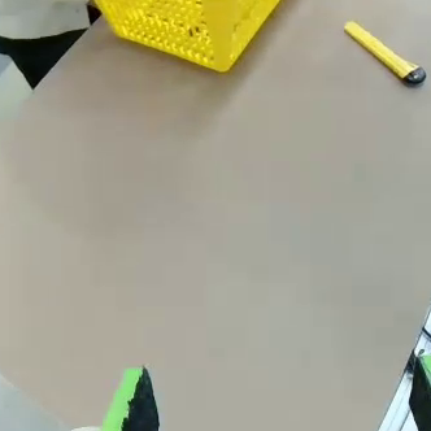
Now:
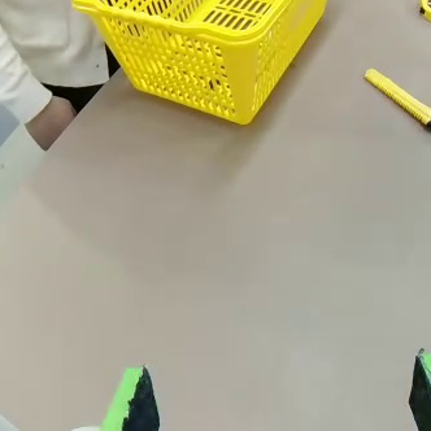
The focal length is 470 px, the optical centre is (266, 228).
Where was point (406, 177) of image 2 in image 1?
[381, 128]
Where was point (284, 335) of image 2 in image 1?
[255, 278]
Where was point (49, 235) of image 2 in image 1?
[28, 179]
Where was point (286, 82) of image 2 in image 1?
[265, 32]
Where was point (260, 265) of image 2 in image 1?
[233, 209]
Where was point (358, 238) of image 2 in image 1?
[331, 186]
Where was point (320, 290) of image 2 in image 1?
[291, 235]
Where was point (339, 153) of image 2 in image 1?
[315, 103]
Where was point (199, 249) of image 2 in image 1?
[174, 193]
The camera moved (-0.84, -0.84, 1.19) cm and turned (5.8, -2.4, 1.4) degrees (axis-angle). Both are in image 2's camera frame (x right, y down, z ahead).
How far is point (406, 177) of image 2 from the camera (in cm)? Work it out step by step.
Match in image 1: (381, 128)
Lens distortion: too large to triangulate
Depth by eye ≈ 57.7 cm
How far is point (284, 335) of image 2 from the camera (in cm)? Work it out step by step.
Match in image 1: (255, 278)
Lens distortion: small
Corrected for the turn = (255, 278) rotated by (-5.8, 2.4, -1.4) degrees = (277, 327)
Parallax in y = 327 - 335 = -8 px, too small to triangulate
Depth by eye ≈ 49.0 cm
